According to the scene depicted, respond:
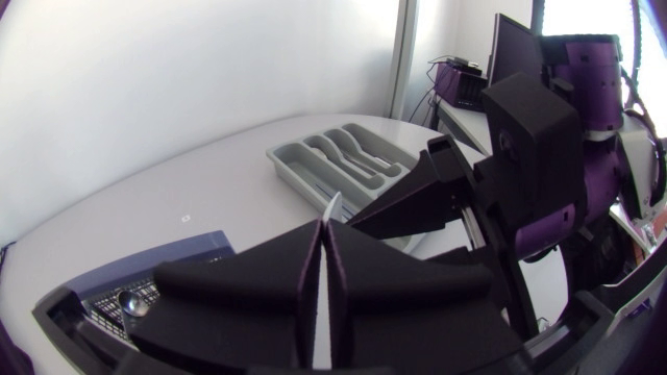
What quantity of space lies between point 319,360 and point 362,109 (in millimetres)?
1054

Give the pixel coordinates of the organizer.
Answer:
(339, 161)

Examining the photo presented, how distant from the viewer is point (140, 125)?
18.97 inches

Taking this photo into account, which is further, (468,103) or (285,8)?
(468,103)

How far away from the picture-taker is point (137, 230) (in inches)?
14.24

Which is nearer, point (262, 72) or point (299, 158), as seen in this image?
point (299, 158)

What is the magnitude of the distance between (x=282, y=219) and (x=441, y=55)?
171.9cm

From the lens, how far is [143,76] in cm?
43.2

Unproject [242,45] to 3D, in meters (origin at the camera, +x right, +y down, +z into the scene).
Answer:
(-0.235, -0.361, 0.587)

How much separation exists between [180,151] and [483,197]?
71.4 centimetres

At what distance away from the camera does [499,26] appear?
656 millimetres

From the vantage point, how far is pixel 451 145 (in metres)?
0.154

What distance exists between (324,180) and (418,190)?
39.2cm

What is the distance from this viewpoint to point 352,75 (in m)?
0.956

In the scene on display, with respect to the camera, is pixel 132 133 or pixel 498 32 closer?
pixel 132 133

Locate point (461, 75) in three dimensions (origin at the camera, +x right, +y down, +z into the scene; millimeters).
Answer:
(681, -469, 961)

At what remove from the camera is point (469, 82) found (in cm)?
98.3

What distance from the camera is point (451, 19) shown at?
136.9cm
